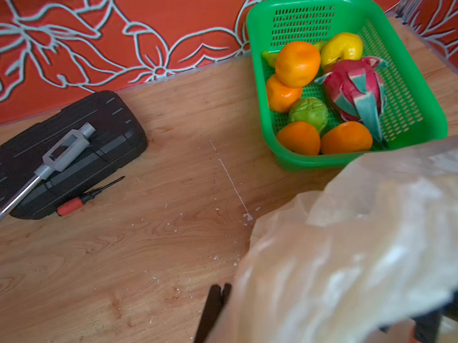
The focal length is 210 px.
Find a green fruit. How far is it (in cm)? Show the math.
Location: (308, 110)
Edges: (291, 106), (327, 119)
Size in pixels = √((327 − 291)² + (119 − 106)²) = 38 px
True size ≈ 6.4 cm
Distance = focal length × true size / size in pixels = 210 × 6.4 / 38 = 35.4 cm
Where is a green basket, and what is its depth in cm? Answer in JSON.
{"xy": [282, 22], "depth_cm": 46.0}
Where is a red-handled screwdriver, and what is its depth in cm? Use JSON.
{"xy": [75, 204], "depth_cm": 37.0}
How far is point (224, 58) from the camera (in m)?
0.54
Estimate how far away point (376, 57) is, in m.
0.37
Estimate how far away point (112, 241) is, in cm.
35.6
